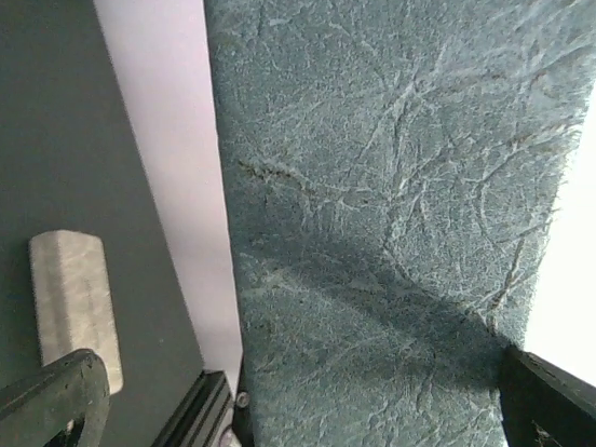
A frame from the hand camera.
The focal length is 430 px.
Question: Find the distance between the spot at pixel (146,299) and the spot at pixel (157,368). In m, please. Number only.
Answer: 0.093

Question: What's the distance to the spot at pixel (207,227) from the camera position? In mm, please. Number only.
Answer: 751

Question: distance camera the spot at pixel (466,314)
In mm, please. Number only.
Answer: 88

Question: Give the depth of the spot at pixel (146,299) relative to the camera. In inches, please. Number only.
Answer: 22.9

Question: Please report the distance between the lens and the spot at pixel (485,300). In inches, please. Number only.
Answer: 3.4

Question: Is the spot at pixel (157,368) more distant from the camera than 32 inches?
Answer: no

